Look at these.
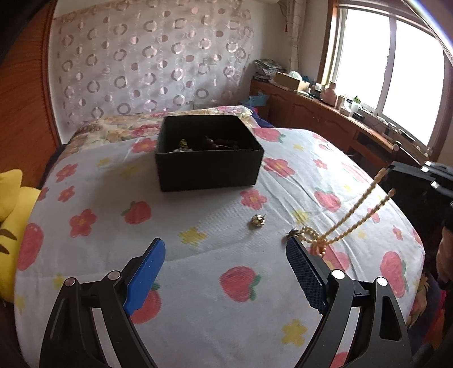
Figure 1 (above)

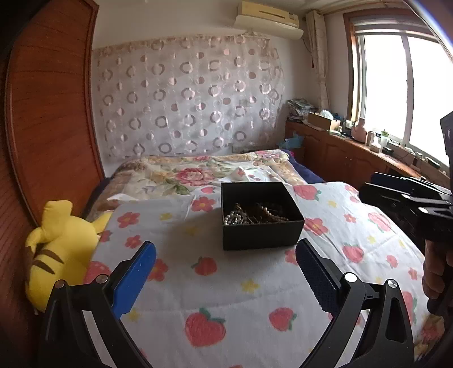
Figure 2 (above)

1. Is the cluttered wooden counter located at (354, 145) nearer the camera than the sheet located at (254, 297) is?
no
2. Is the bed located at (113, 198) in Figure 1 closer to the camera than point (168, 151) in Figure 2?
yes
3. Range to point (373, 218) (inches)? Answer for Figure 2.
roughly 12.6 inches
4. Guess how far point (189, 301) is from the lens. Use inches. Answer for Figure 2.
roughly 7.5 inches
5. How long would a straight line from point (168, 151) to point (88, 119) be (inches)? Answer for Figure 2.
roughly 47.5 inches
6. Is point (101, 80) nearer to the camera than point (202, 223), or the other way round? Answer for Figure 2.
point (202, 223)
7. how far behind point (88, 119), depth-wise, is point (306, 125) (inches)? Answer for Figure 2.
roughly 38.0 inches
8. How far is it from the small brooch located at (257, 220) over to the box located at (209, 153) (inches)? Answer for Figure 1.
roughly 3.6 inches
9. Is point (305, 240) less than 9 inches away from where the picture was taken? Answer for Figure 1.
yes
